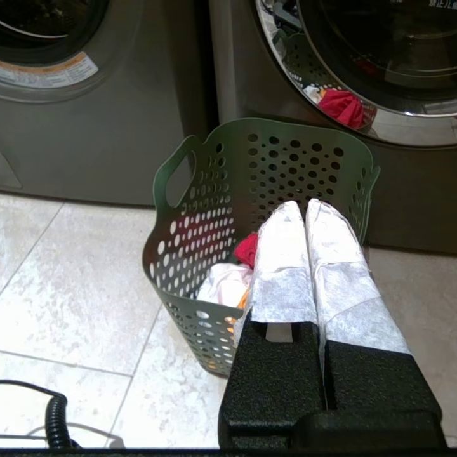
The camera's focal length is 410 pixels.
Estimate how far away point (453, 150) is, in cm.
70.6
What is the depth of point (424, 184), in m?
0.77
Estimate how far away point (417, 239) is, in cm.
88.8
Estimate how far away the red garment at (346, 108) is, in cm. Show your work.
Physical size ≈ 7.4 cm
Edge pixels: (324, 95), (363, 118)
Size in pixels = √((363 − 324)² + (118 − 95)²) = 45 px
Depth = focal length × physical size / size in pixels = 410 × 7.4 / 45 = 67.4 cm
